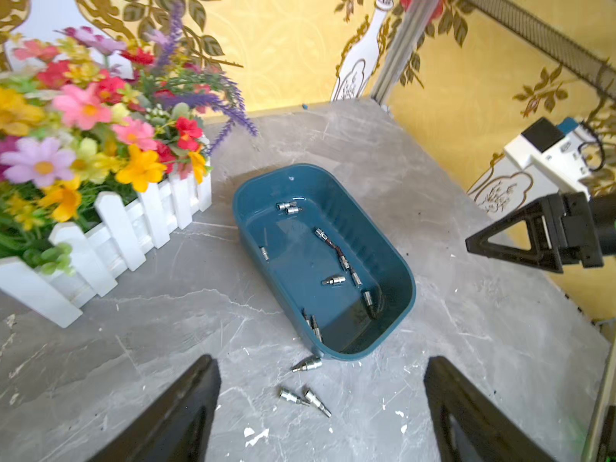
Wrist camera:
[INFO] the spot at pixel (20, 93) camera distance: 17.3 centimetres
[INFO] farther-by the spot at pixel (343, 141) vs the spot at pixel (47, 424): 33.0 centimetres
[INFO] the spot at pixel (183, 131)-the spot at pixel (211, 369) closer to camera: the spot at pixel (211, 369)
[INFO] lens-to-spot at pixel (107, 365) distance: 26.0 centimetres
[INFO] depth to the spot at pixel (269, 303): 33.2 centimetres
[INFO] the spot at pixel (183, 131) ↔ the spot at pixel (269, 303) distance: 20.7 centimetres
